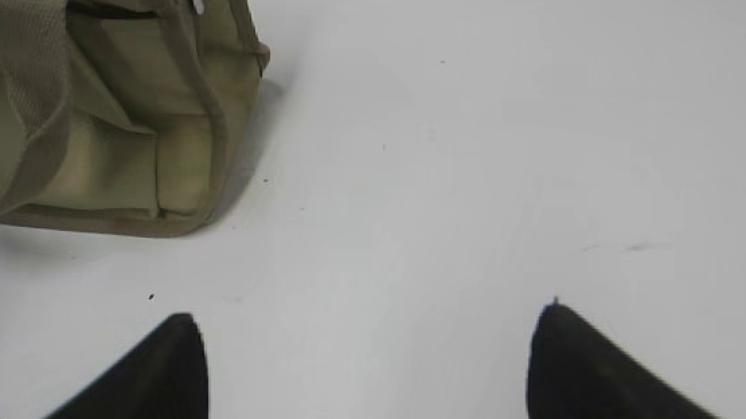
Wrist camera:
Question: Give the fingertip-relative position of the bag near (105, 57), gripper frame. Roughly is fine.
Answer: 120 mm left, 17 mm up and 222 mm forward.

